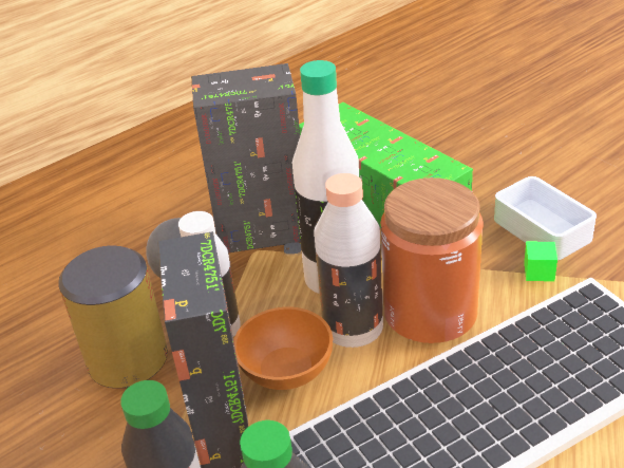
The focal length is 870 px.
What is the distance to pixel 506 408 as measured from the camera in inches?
27.56

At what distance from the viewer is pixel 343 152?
758mm

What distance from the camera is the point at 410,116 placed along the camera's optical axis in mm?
1096

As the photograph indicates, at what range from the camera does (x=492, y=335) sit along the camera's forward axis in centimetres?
76.4

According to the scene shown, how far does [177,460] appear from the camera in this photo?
580 millimetres

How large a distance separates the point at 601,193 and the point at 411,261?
325mm

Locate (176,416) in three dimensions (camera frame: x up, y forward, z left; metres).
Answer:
(-0.123, 0.586, 0.091)

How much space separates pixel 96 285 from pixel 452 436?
313 mm

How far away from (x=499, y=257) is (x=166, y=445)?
430 millimetres

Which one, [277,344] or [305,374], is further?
[277,344]

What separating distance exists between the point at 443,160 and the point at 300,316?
9.12 inches

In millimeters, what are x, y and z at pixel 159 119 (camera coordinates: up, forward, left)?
(150, 1137, 200)

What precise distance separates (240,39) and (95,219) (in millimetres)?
351

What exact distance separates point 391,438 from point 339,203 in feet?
0.630

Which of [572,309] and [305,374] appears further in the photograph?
[572,309]

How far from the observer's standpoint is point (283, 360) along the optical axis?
777mm

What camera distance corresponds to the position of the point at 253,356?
2.546 ft

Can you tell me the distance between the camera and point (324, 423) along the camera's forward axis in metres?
0.702

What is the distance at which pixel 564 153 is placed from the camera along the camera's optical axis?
100.7cm

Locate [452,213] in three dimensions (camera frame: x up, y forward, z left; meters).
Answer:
(0.017, 0.721, -0.117)
